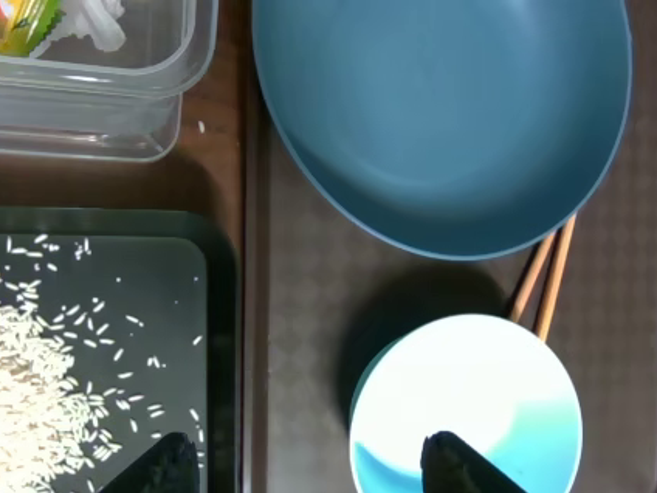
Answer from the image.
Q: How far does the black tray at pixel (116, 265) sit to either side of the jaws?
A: Left 3.6 inches.
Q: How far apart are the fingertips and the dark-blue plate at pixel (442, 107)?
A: 9.6 inches.
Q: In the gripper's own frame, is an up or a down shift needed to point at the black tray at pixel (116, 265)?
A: Down.
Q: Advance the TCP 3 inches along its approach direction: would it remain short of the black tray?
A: Yep.
